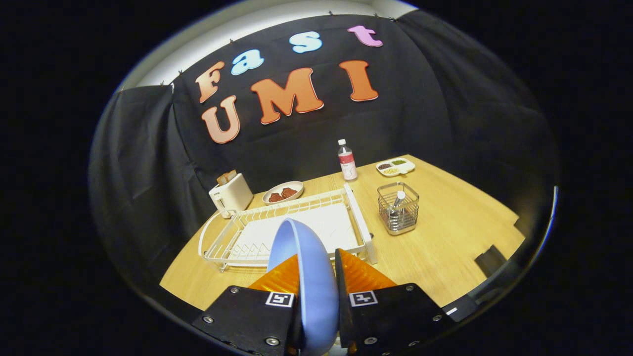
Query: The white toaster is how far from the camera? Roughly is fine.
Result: 597 millimetres
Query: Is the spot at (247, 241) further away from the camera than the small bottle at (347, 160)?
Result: No
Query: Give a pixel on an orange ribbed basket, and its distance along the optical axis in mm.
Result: Not in the image
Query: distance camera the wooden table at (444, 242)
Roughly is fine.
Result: 243 millimetres
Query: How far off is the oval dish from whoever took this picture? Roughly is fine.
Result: 751 millimetres
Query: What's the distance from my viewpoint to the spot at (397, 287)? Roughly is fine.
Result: 66 millimetres
